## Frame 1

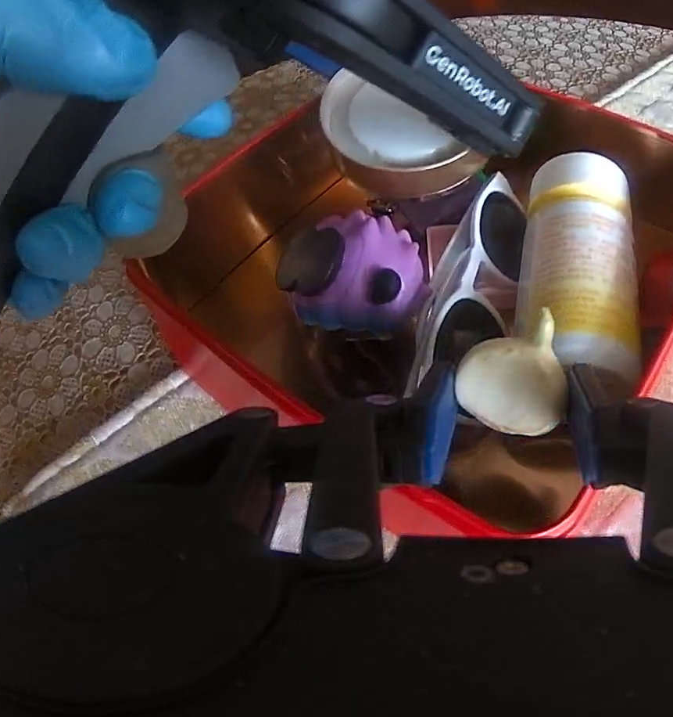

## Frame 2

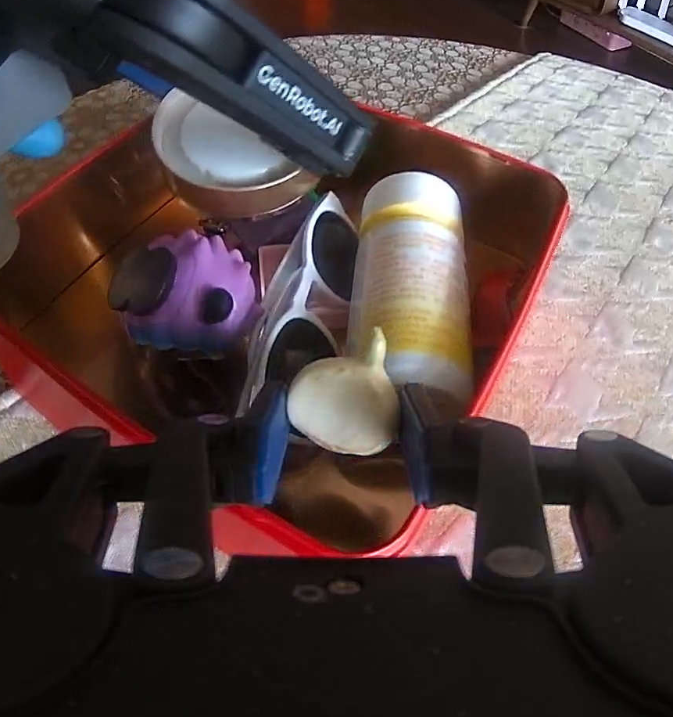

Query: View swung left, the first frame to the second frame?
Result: no
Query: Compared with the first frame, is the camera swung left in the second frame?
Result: no
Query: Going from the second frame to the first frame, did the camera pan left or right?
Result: left
